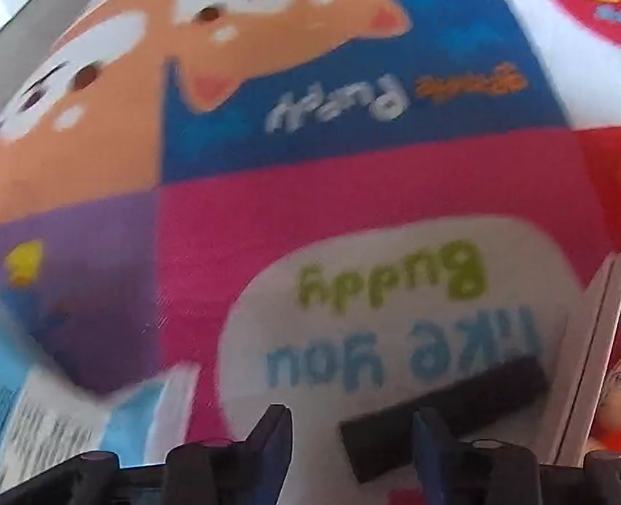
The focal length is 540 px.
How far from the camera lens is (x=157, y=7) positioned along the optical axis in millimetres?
303

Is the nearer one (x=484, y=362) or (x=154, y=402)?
(x=154, y=402)

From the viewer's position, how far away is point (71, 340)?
0.707 feet

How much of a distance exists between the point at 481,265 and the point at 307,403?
0.086 meters

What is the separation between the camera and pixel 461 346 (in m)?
0.194

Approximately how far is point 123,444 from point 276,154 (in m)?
0.140

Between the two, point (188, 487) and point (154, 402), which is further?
point (154, 402)

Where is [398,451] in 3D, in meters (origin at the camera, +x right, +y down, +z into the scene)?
(0.030, 0.069, 0.179)

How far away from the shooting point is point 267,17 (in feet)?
0.917

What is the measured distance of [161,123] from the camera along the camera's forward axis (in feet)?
0.840

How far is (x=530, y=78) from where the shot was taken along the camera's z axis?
243 millimetres

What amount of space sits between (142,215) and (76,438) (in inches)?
4.31

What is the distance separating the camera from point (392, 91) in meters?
0.248

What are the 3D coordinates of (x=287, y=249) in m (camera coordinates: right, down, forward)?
(-0.009, -0.001, 0.222)

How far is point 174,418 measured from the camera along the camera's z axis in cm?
16.8

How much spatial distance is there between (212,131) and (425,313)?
5.10 inches

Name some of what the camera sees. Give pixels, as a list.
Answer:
- black cylinder (447, 411)

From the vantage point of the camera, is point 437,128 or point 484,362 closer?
point 484,362
